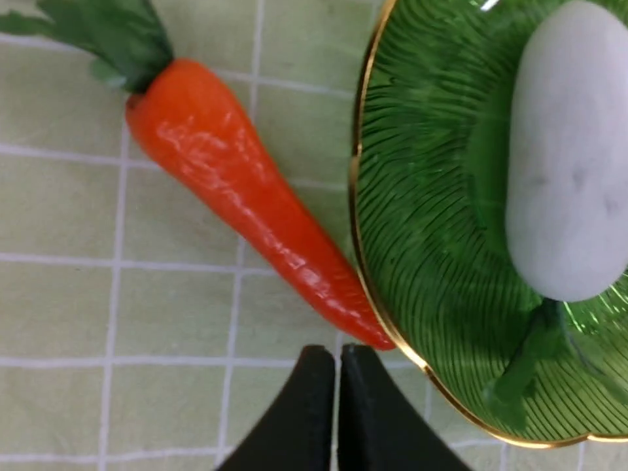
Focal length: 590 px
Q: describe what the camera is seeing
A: An orange-red toy-like carrot lies on a green cloth with a white grid, next to a gold-rimmed green dish holding a whitish oblong object, with dark gripper fingers at the bottom edge.
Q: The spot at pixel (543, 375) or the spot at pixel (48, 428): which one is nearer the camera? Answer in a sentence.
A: The spot at pixel (48, 428) is in front.
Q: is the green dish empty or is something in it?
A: It has a pale, whitish vegetable-like object in it.
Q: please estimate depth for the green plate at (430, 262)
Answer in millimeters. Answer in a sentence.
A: It's about 266 millimetres away.
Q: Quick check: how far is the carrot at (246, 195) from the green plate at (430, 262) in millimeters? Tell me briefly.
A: 97 millimetres
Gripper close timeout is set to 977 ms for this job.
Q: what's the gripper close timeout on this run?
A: The gripper close timeout is 977 ms.
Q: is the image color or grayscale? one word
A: Color
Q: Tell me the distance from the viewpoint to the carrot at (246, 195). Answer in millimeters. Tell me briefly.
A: Maybe 213 millimetres.
